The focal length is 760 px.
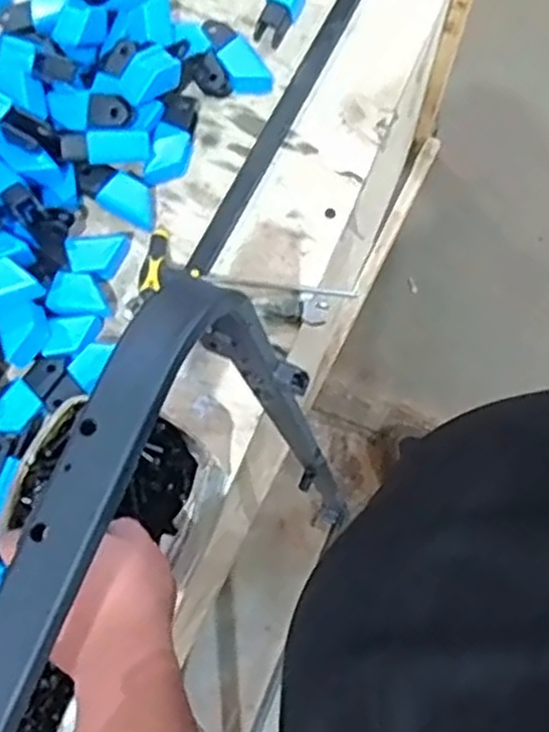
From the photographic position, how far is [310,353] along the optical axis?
1.320 meters

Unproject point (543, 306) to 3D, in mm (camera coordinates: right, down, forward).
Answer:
(515, -114, 1460)

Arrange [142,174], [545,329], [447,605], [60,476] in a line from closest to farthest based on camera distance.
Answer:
[447,605] → [60,476] → [142,174] → [545,329]

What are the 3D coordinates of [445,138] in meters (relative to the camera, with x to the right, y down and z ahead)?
(0.340, -0.451, 1.523)

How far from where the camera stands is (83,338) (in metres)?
0.660

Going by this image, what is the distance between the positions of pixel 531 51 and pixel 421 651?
64.78 inches

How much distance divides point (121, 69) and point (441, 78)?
749mm

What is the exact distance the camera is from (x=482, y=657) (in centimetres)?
26.9

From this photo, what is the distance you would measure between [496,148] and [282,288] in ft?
3.258

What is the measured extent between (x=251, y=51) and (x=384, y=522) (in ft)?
1.694

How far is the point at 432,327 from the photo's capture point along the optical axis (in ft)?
4.702

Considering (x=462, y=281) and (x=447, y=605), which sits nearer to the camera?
(x=447, y=605)

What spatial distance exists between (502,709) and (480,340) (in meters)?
1.228

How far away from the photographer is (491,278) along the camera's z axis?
1467 mm

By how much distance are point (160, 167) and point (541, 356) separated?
3.181 ft

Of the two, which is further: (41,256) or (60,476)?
(41,256)

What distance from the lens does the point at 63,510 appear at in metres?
0.337

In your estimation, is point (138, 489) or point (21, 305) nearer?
point (138, 489)

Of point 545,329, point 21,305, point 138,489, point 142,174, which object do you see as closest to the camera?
point 138,489

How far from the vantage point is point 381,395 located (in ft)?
4.580

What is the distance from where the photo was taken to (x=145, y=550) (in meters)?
0.492

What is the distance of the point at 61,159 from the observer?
2.216 ft

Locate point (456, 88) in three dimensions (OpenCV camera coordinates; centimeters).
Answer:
(36.4, -55.1, 153.3)
